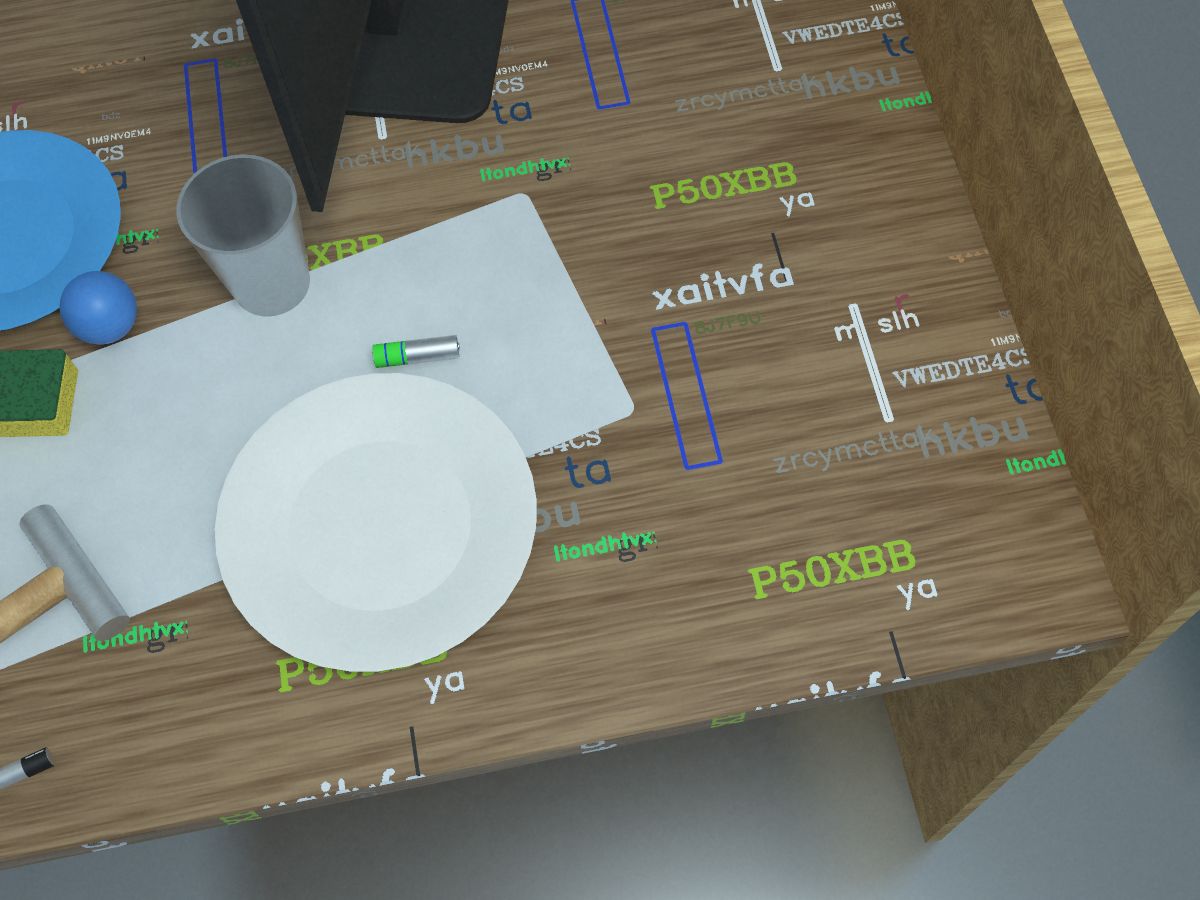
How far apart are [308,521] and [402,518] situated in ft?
0.23

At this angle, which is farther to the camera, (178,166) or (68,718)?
(178,166)

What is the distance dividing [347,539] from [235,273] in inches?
8.45

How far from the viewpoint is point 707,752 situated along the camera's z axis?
1.77 m

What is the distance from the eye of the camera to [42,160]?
3.878 feet

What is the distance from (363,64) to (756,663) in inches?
24.28

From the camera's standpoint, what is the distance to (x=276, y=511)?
1045 millimetres

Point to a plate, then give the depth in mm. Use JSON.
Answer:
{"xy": [375, 522], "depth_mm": 1043}

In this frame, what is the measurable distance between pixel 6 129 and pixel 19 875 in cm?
96.5

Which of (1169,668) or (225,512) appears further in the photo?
(1169,668)

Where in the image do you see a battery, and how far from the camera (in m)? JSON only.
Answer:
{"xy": [416, 351], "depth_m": 1.088}

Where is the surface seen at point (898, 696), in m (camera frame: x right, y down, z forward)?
(0.361, 0.298, 1.712)

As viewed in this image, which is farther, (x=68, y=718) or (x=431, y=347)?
(x=431, y=347)

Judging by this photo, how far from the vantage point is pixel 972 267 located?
1.13 metres

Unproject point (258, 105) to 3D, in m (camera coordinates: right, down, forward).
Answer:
(-0.293, -0.296, 1.215)

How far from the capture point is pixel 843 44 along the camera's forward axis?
48.36 inches

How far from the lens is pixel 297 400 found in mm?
1069

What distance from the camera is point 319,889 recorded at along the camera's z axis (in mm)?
1709

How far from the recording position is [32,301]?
112.3 centimetres
